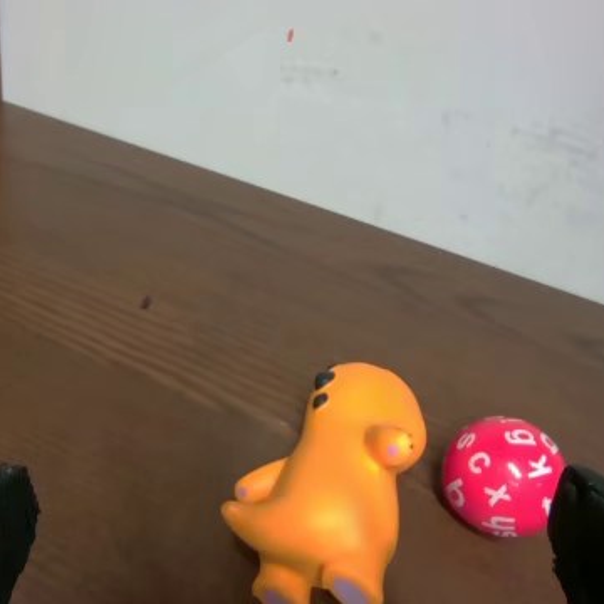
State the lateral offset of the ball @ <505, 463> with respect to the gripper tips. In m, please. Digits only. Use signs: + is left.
-0.115

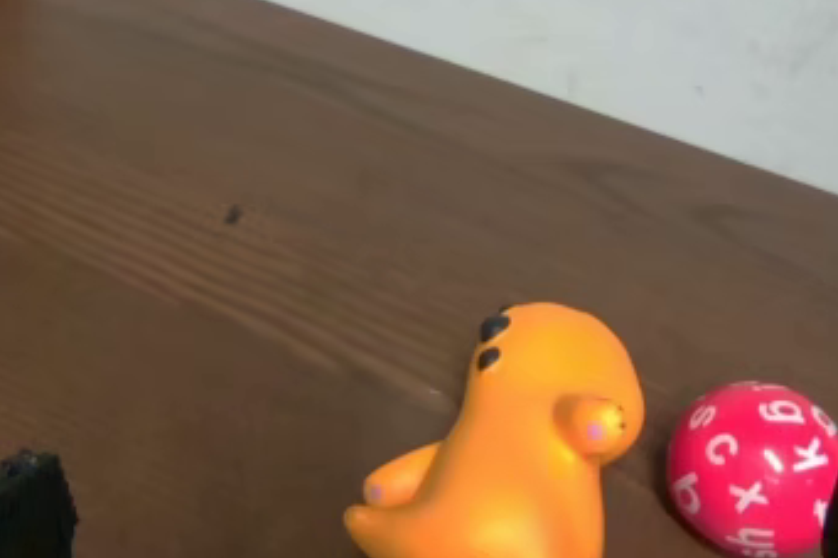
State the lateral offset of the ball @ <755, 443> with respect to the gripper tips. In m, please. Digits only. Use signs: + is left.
-0.114

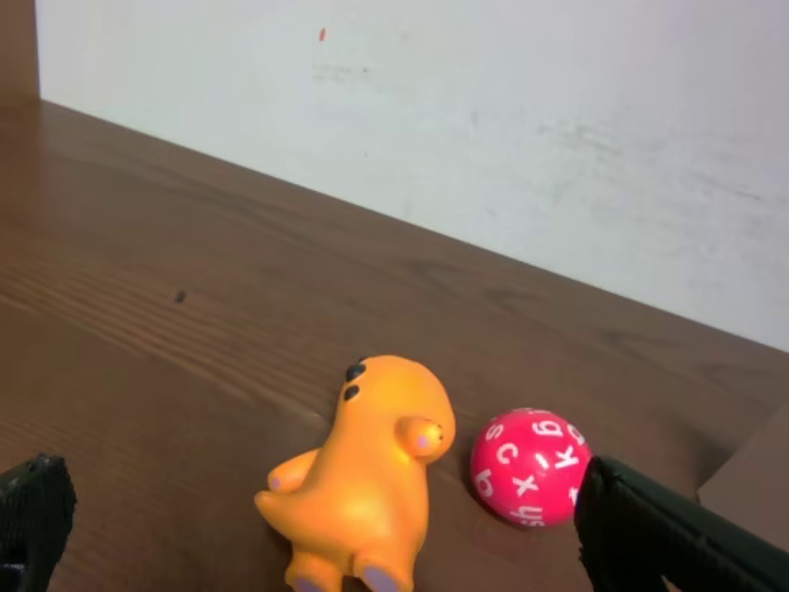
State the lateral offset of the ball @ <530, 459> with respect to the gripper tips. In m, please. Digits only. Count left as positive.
-0.113

